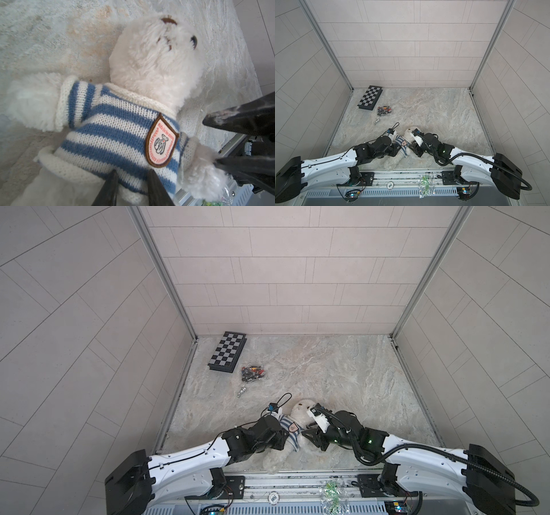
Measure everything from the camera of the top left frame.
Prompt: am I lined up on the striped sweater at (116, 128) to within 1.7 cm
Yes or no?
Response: No

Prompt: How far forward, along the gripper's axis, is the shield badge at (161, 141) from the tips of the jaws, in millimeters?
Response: Something like 14 mm.

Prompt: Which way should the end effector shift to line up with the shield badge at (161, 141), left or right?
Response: Going by the photo, right.

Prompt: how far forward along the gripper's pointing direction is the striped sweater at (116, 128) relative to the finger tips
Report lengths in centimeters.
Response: I'd say 1.4 cm.

